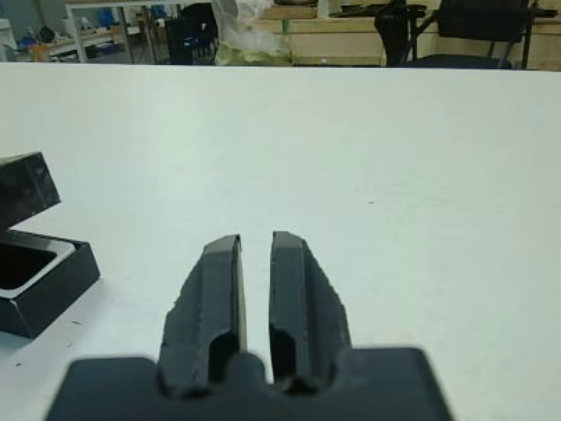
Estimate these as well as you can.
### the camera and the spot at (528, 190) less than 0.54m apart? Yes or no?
yes

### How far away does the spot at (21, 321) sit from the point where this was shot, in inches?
It's 6.6in away.

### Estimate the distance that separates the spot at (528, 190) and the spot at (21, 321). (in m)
About 0.299m apart.

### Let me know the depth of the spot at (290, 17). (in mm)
Its depth is about 2805mm.

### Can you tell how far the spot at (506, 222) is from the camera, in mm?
Roughly 246mm from the viewpoint.

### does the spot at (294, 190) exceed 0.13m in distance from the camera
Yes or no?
yes

